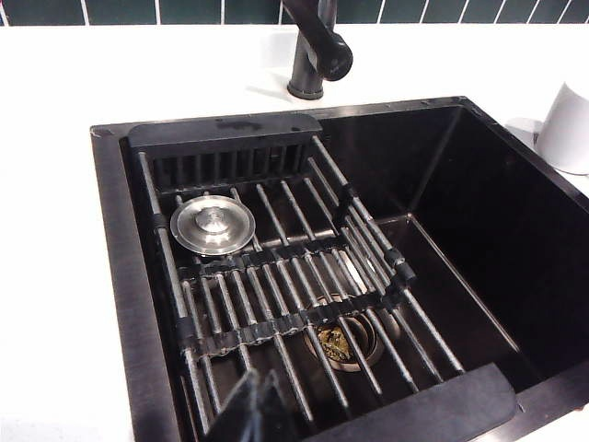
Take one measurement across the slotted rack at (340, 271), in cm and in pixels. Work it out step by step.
Actual size ≈ 19.6 cm
Edge pixels: (173, 303), (400, 254)
Apparent size = √((400 − 173)² + (303 − 254)²) = 232 px
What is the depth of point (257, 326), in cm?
37.5
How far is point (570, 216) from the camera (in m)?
0.47
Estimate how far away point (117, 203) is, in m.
0.36
